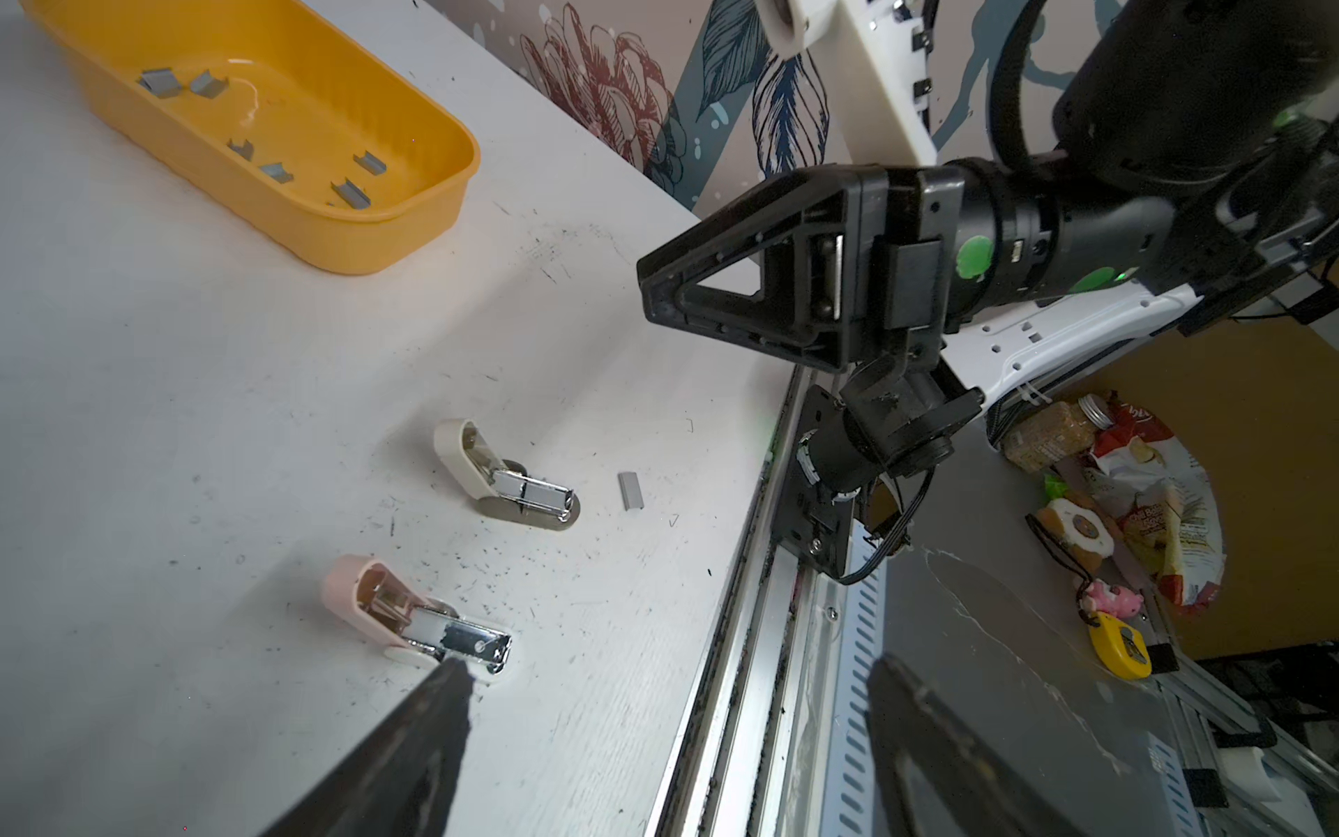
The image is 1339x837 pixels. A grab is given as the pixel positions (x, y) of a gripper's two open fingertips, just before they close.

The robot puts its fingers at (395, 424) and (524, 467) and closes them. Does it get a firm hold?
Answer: Yes

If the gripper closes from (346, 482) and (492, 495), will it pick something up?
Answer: No

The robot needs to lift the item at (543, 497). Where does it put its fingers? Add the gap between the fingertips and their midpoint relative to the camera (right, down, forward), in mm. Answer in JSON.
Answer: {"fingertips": [[402, 451], [531, 465]], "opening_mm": 71, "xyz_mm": [-114, 27, 275]}

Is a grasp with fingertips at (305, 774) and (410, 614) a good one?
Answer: No

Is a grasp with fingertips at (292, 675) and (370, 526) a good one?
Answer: Yes

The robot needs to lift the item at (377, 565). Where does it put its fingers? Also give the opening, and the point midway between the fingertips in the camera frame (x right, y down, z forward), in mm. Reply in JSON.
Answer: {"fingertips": [[319, 658], [376, 546]], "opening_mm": 48, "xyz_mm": [-146, 82, 216]}

